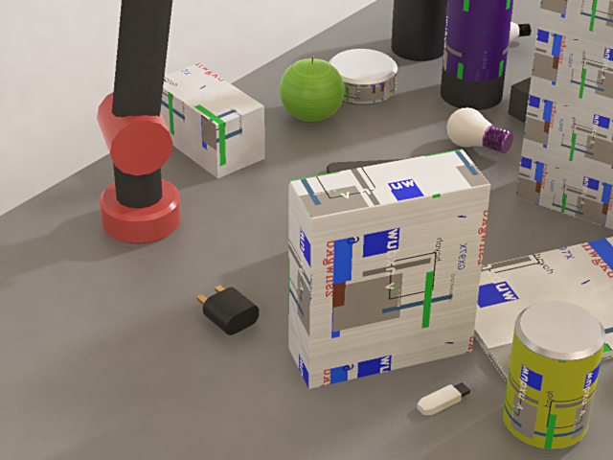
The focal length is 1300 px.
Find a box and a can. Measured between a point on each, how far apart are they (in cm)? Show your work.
Box: pixel (384, 265), depth ≈ 111.4 cm
Can: pixel (553, 374), depth ≈ 105.7 cm
Offset in the image plane ≈ 15.9 cm
Depth offset = 111.4 - 105.7 = 5.7 cm
Total distance = sqrt(offset in the image plane^2 + depth offset^2) = sqrt(15.9^2 + 5.7^2) = 16.9 cm
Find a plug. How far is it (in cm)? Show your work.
Location: (229, 310)
Opposite edges: (214, 322), (240, 292)
Span in pixels = sqrt((240 - 214)^2 + (322 - 292)^2) = 40 px
Physical span ≈ 3.9 cm
Distance = focal length * physical span / span in pixels = 1300 * 3.9 / 40 = 126.8 cm
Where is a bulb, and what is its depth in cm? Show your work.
Location: (477, 131)
Opposite edges: (447, 124), (511, 134)
Span in pixels = sqrt((511 - 447)^2 + (134 - 124)^2) = 65 px
Physical span ≈ 7.4 cm
Distance = focal length * physical span / span in pixels = 1300 * 7.4 / 65 = 148.0 cm
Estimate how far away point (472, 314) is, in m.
1.18
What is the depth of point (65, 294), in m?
1.27
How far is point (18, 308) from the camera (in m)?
1.26
